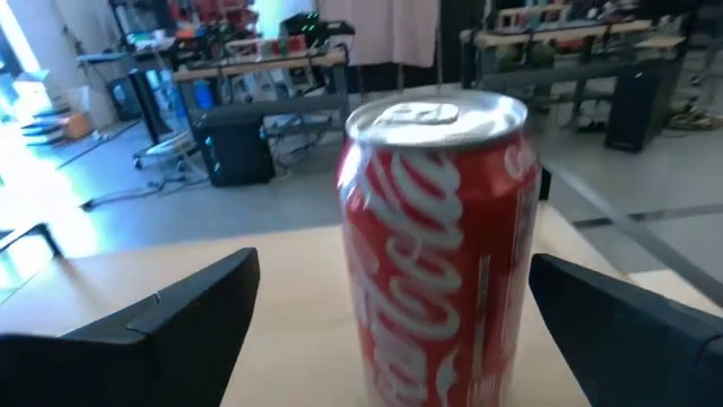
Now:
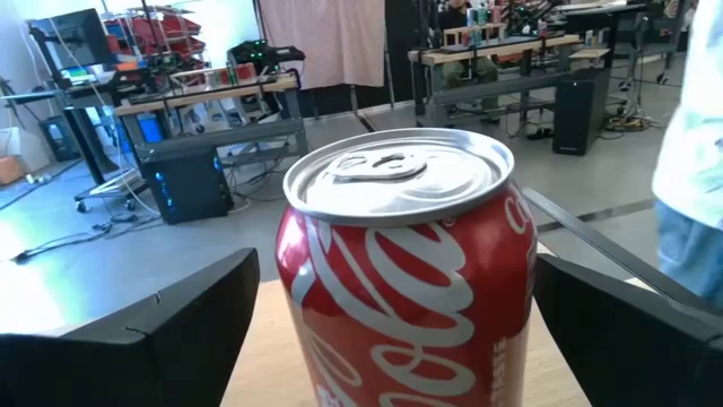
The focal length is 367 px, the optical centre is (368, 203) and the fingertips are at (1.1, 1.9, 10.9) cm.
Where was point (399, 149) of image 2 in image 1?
[438, 105]
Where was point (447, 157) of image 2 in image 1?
[473, 113]
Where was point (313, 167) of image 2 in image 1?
[371, 113]
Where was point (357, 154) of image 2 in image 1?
[405, 106]
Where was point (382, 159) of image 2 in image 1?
[423, 112]
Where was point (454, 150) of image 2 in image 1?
[480, 108]
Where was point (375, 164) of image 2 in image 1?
[417, 114]
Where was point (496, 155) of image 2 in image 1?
[513, 112]
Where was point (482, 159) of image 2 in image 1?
[501, 115]
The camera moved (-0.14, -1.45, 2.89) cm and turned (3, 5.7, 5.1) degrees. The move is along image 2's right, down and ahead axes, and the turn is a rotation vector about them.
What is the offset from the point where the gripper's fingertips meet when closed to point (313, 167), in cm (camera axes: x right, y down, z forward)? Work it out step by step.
Match in image 1: (371, 113)
Lens distortion: small
Without the rotation = (371, 113) rotated by (-3, -5.7, -5.1) degrees = (327, 134)
Disparity in y = 134 − 167 = -33 px
Pixels from centre = 134 − 203 = -69 px
Depth = (focal length × move down − pixels from centre × move ahead) / disparity = (367 × (-1.45) − (-69) × 2.89) / (-33) = (-532.15 − (-199.41)) / (-33) = -332.74 / (-33) = 10.1 cm
Right of the camera = (x − centre x) × depth / focal length = (313 − 368) × 10.1 / 367 = -1.5 cm
Down from the camera = (y − centre y) × depth / focal length = (167 − 203) × 10.1 / 367 = -1.0 cm
Offset = (right, down, depth) − fingertips = (-1.5, -1.0, 10.1) − (1.1, 1.9, 10.9) = (-2.6, -2.9, -0.8) cm
Would the fingertips close on that exact spot? no
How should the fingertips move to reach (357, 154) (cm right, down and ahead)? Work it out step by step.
Match in image 1: (405, 106)
Lens distortion: small
Without the rotation = (405, 106) rotated by (-3, -5.7, -5.1) degrees = (360, 125)
Disparity in y = 125 − 154 = -29 px
Pixels from centre = 125 − 203 = -78 px
Depth = (focal length × move down − pixels from centre × move ahead) / disparity = (367 × (-1.45) − (-78) × 2.89) / (-29) = (-532.15 − (-225.42)) / (-29) = -306.73 / (-29) = 10.6 cm
Right of the camera = (x − centre x) × depth / focal length = (357 − 368) × 10.6 / 367 = -0.3 cm
Down from the camera = (y − centre y) × depth / focal length = (154 − 203) × 10.6 / 367 = -1.4 cm
Offset = (right, down, depth) − fingertips = (-0.3, -1.4, 10.6) − (1.1, 1.9, 10.9) = (-1.4, -3.3, -0.3) cm
Would the fingertips close on that exact spot? no
